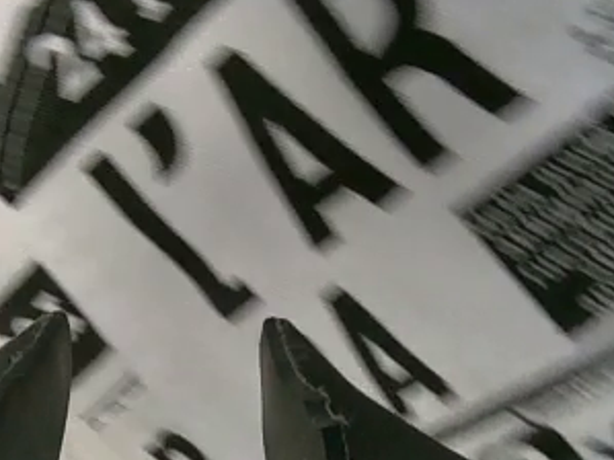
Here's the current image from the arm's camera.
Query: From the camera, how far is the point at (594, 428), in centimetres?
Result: I'd estimate 23.1 centimetres.
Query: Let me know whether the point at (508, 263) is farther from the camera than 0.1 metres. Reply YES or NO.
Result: YES.
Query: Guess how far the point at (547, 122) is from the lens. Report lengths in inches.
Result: Roughly 7.9 inches from the viewpoint.
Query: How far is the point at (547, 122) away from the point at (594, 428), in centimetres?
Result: That's roughly 8.8 centimetres.
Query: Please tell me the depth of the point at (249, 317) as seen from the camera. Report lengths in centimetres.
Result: It's about 22.8 centimetres away.
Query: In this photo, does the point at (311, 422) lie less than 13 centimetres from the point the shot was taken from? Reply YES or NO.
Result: YES.
